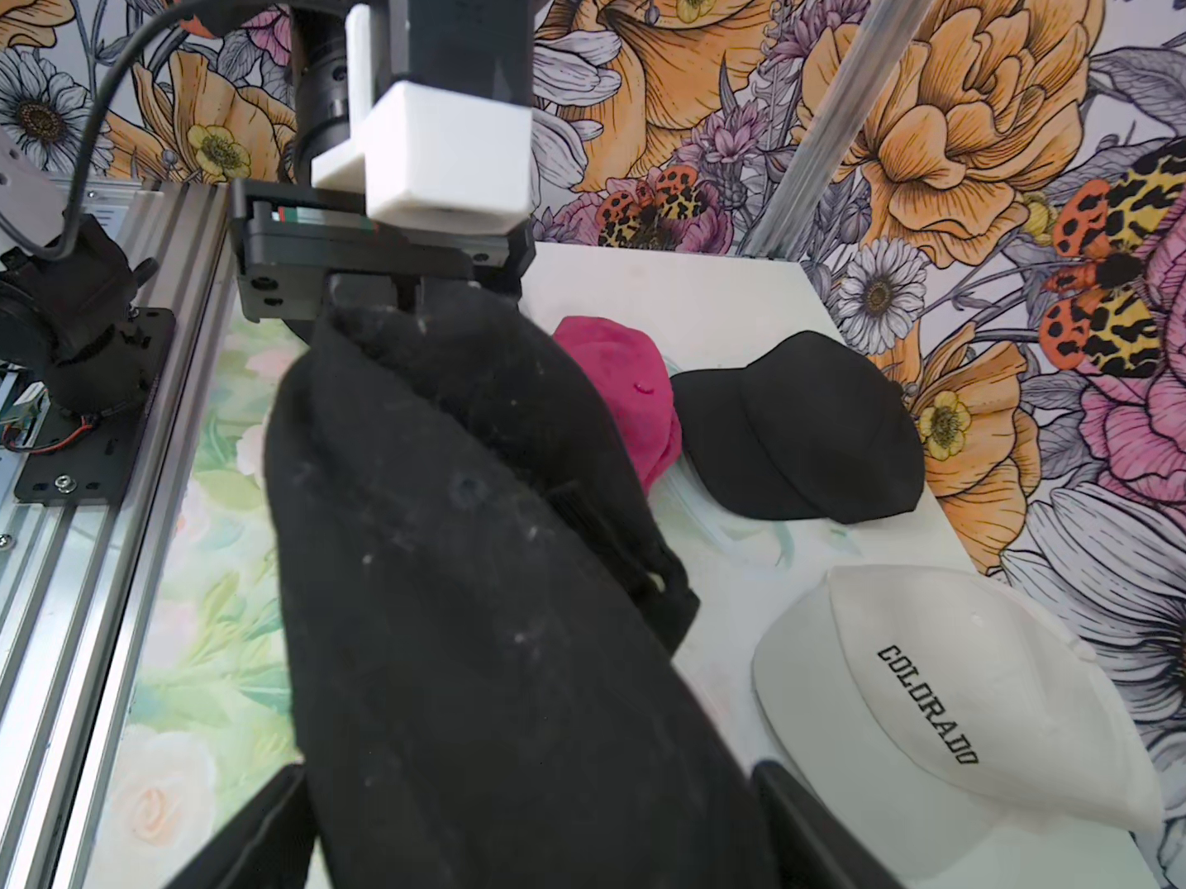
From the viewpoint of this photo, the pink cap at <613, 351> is 50 cm away.
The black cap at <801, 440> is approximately 19 cm in width.
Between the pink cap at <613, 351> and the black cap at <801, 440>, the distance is 19 cm.
